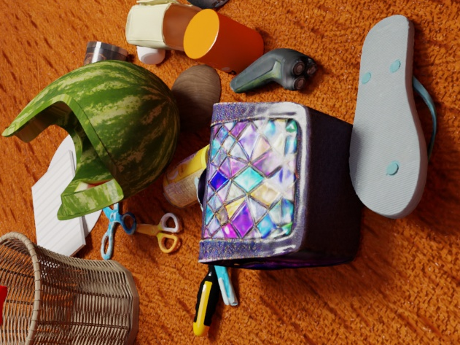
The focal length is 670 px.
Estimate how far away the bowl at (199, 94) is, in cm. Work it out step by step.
Opposite edges: (196, 65), (196, 131)
Real size parallel to the image plane ~ 10.7 cm
Apparent size = 131 - 65 = 66 px
Depth = focal length * real size / apparent size = 670 * 10.7 / 66 = 108.6 cm
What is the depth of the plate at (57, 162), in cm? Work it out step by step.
Opposite edges: (57, 148), (91, 231)
Real size parallel to the image plane ~ 17.4 cm
Apparent size = sqrt((91 - 57)**2 + (231 - 148)**2) = 90 px
Depth = focal length * real size / apparent size = 670 * 17.4 / 90 = 129.5 cm
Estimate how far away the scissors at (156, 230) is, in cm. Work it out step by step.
Opposite edges: (136, 230), (180, 230)
Real size parallel to the image plane ~ 7.2 cm
Apparent size = 180 - 136 = 44 px
Depth = focal length * real size / apparent size = 670 * 7.2 / 44 = 109.6 cm
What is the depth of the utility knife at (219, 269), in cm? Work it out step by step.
Opposite edges: (199, 176), (231, 306)
Real size parallel to the image plane ~ 18.5 cm
Apparent size = sqrt((231 - 199)**2 + (306 - 176)**2) = 134 px
Depth = focal length * real size / apparent size = 670 * 18.5 / 134 = 92.5 cm
